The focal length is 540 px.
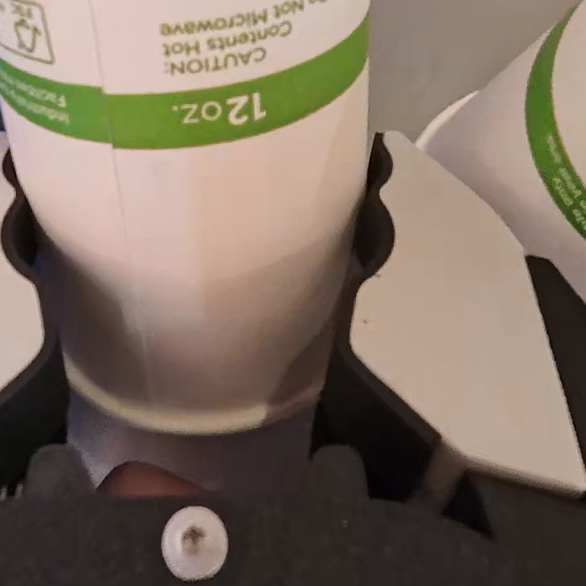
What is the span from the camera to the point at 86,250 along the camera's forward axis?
89 mm

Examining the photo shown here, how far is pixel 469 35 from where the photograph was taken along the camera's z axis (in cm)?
18.0

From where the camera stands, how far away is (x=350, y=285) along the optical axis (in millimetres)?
123

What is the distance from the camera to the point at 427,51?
0.179 metres

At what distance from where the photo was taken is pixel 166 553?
0.178 ft

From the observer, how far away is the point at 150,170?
0.249 feet

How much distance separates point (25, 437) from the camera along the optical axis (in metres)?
0.072

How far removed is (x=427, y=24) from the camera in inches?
7.09

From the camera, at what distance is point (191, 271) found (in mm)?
90
